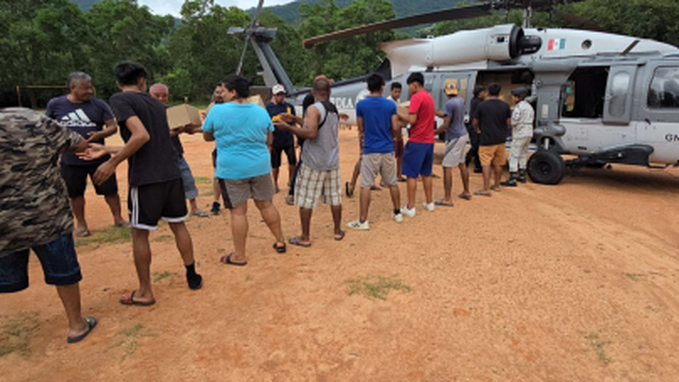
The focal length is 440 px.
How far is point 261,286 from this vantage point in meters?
3.86

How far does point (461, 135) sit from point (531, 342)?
394 cm

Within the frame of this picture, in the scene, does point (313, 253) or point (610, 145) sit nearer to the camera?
point (313, 253)

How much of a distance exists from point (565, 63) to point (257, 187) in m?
6.43

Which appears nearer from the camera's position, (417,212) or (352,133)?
(417,212)

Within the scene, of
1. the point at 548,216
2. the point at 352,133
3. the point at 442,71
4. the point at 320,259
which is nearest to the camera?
the point at 320,259

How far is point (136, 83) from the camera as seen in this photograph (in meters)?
3.58

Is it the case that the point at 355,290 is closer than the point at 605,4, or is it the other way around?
the point at 355,290

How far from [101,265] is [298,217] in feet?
7.49

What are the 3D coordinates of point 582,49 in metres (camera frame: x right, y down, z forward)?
(4.65, -2.69, 7.93)

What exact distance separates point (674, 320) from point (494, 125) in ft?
12.9

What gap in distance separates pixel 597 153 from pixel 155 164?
7166 mm

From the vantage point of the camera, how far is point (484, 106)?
6479 mm

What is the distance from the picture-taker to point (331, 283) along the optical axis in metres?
3.83

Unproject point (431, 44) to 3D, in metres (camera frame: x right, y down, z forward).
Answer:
(2.05, -3.22, 9.50)

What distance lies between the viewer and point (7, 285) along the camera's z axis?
9.37ft

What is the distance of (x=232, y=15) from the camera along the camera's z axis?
124 feet

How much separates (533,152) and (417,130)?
143 inches

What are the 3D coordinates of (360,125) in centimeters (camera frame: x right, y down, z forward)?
(28, -79, 528)

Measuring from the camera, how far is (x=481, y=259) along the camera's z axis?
4231 mm

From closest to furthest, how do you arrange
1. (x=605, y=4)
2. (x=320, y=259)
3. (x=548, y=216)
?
(x=320, y=259) → (x=548, y=216) → (x=605, y=4)

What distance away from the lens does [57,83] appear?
36.7 m

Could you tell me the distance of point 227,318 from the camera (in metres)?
3.34
